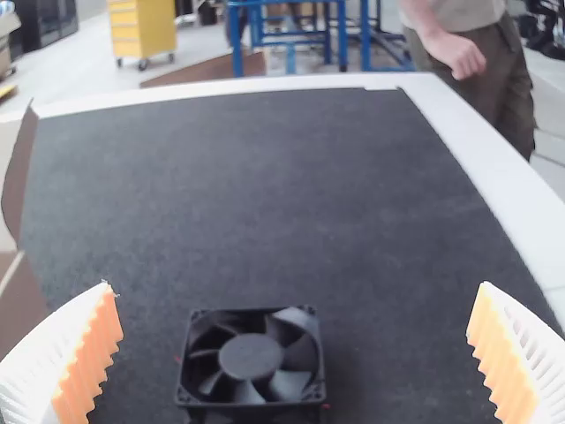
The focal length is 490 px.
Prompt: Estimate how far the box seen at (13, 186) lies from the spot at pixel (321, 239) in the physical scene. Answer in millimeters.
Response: That's roughly 297 millimetres.

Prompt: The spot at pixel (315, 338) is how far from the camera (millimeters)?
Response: Close to 321 millimetres.

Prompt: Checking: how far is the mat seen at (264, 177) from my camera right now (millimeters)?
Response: The camera is 604 millimetres from the mat seen at (264, 177).

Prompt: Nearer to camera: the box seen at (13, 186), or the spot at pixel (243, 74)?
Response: The nearer one is the box seen at (13, 186).

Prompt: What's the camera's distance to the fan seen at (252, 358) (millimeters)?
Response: Around 303 millimetres.

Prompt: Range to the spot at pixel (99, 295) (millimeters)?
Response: That's 115 millimetres.

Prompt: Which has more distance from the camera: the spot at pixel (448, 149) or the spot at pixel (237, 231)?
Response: The spot at pixel (448, 149) is the more distant one.

